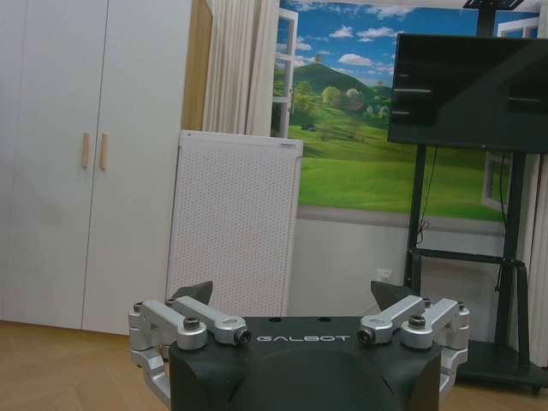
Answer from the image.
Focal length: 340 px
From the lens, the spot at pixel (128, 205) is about 1.568 m away.
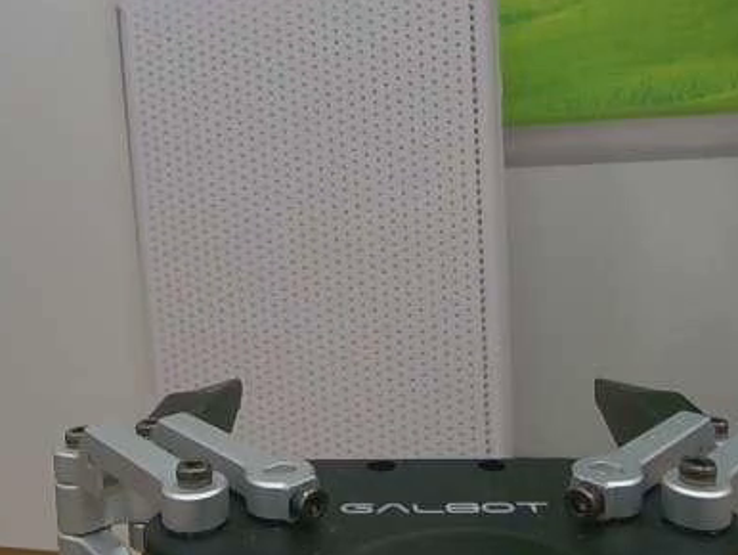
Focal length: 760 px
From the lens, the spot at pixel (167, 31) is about 1.074 m away.
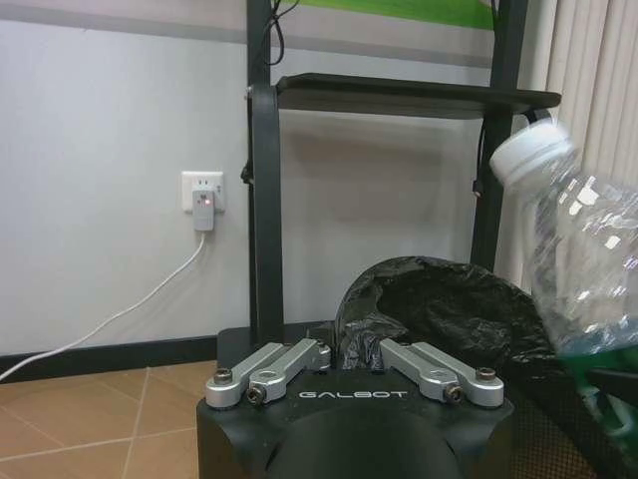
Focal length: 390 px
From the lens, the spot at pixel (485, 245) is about 0.894 m away.
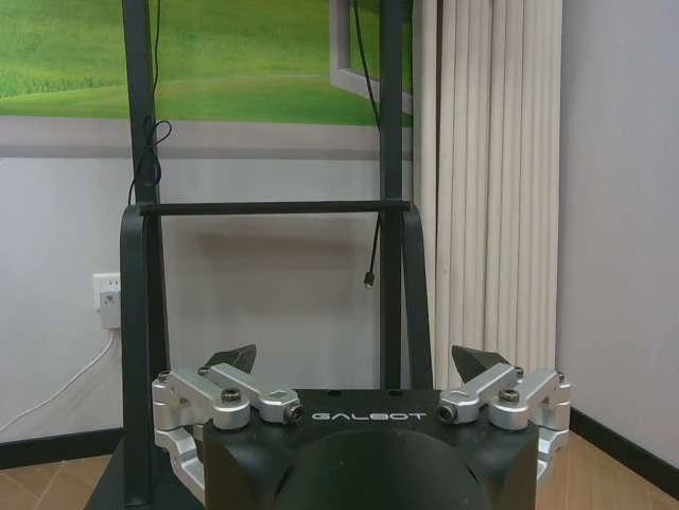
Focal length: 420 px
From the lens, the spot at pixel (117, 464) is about 0.830 m away.
